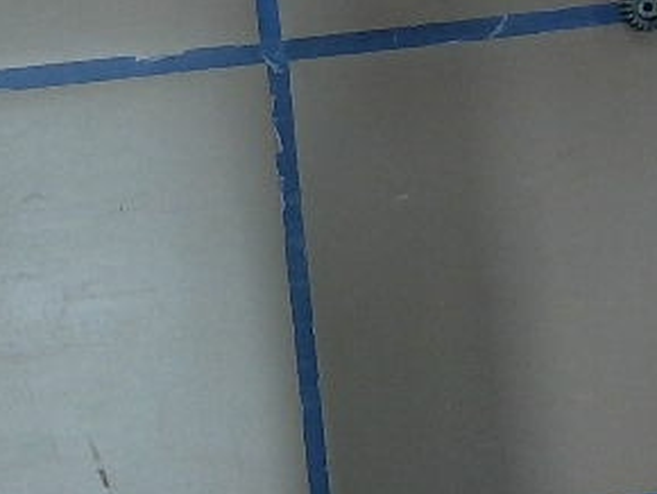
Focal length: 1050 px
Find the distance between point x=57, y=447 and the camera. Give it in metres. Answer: 0.501 m
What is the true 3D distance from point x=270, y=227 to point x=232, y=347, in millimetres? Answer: 61 mm
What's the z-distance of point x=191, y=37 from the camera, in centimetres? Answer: 46.8 cm
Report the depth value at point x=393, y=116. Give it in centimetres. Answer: 48.5 cm
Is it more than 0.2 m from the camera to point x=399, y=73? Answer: yes
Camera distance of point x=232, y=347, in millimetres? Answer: 500 mm
